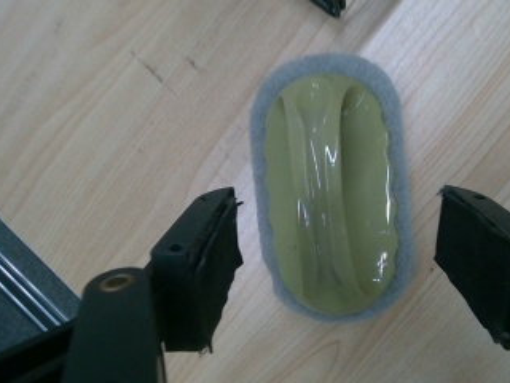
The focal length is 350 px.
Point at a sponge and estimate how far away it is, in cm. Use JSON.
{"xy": [327, 150], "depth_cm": 15.2}
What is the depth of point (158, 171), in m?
0.218
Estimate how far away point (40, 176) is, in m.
0.235
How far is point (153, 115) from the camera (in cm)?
21.7
